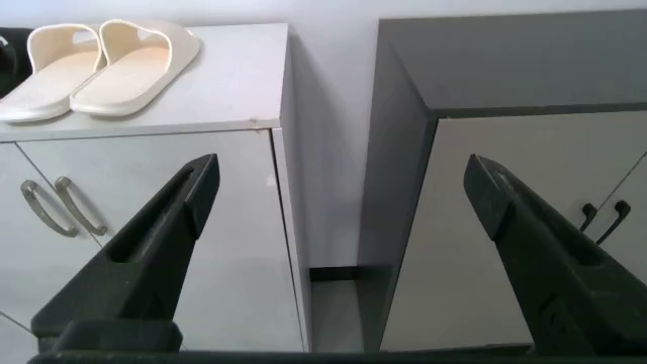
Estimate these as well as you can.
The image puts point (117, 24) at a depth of 41 centimetres.
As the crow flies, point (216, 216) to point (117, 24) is 27 centimetres.
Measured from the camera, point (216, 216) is 41 centimetres away.
